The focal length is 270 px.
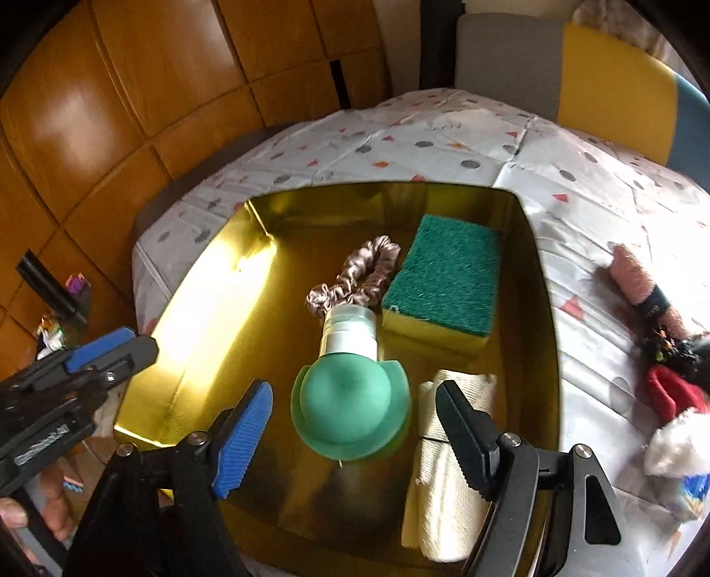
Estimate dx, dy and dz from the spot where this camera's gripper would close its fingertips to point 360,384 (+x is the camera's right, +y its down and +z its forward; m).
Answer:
(0.003, 0.003, 0.012)

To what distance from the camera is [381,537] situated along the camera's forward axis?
11.5 centimetres

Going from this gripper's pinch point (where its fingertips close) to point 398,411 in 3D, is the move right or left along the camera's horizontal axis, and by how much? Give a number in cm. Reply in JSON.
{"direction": "right", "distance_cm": 2.3}

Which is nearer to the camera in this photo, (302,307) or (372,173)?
(302,307)

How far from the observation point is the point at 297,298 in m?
0.231

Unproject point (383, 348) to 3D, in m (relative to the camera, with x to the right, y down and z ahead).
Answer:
(0.021, 0.026, 0.186)

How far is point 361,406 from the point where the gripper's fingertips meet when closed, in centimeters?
1.6

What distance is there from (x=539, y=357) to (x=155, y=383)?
0.276 meters

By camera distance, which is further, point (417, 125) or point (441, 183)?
point (417, 125)

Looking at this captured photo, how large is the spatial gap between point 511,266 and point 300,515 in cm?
23.6

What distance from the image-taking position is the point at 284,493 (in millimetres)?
141

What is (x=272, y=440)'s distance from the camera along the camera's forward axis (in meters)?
0.164

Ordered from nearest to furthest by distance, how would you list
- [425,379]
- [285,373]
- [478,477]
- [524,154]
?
[478,477]
[425,379]
[285,373]
[524,154]

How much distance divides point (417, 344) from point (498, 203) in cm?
13.9

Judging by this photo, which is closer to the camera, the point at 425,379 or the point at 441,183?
the point at 425,379

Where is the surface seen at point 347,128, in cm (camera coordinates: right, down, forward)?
(-1.2, -38.0, 48.1)

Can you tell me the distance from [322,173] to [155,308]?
29.6cm

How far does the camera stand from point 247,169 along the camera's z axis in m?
0.467

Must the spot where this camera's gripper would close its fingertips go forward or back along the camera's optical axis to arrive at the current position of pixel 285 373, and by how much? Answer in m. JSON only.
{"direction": "forward", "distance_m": 0.063}

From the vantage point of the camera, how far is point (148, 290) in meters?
0.309

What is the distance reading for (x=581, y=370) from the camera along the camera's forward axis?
0.144 meters

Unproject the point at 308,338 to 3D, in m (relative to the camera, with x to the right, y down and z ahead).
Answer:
(-0.034, 0.022, 0.206)

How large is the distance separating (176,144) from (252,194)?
564 millimetres

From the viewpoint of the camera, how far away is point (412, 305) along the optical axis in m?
0.163

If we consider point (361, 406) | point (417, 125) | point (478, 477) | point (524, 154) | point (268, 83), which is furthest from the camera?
point (268, 83)

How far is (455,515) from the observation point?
0.093m

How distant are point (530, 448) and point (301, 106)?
1.170m
